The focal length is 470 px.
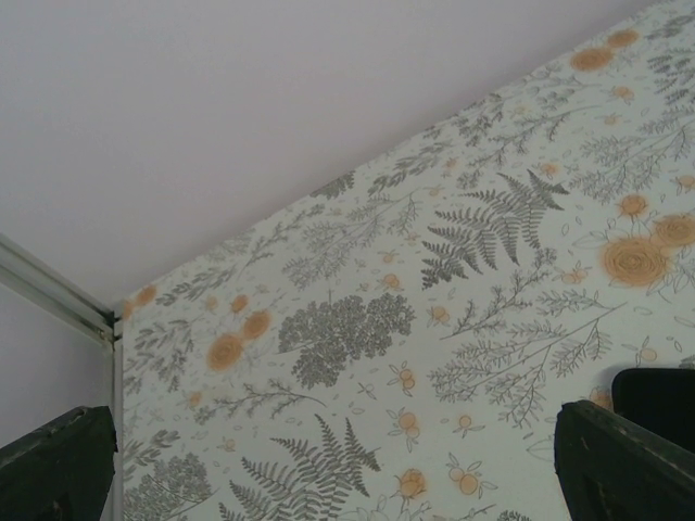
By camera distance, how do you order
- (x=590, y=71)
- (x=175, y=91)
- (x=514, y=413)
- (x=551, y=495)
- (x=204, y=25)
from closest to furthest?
1. (x=551, y=495)
2. (x=514, y=413)
3. (x=204, y=25)
4. (x=175, y=91)
5. (x=590, y=71)

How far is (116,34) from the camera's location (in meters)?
0.379

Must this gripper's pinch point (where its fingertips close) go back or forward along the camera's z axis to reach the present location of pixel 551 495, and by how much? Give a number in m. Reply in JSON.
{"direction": "forward", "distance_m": 0.205}

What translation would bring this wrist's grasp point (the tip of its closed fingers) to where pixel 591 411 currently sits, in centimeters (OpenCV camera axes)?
(4.6, -0.7, -1.0)

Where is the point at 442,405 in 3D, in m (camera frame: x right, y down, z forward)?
(0.071, 0.109, 0.357)

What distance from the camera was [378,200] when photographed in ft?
1.668

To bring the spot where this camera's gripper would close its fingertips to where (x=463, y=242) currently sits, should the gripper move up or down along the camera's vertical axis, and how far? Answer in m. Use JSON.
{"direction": "up", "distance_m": 0.051}

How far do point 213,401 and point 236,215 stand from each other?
0.221 metres

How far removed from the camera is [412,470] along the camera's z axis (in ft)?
1.105

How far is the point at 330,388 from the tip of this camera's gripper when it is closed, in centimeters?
31.1

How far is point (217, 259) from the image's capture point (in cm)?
54.6

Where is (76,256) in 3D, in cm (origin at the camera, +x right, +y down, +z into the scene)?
(-30.9, -0.4, 51.8)

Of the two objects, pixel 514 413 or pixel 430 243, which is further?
pixel 430 243

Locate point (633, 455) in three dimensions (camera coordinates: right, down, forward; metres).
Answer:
(0.043, 0.029, 0.072)

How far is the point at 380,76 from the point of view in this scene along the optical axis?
49.3 cm

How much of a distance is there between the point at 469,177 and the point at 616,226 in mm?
142

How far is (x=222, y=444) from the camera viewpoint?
40.2 centimetres

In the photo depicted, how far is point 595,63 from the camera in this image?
51.0cm

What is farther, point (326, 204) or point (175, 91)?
point (326, 204)

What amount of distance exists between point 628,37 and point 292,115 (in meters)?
0.370

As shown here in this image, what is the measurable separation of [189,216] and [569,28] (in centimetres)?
47.6

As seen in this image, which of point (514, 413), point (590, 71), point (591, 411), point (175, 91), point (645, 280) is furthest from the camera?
point (590, 71)

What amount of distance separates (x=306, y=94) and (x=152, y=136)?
0.523 feet

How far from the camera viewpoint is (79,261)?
0.524 meters

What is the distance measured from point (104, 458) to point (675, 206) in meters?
0.434

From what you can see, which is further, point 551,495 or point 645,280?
point 645,280

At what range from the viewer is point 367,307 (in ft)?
1.419
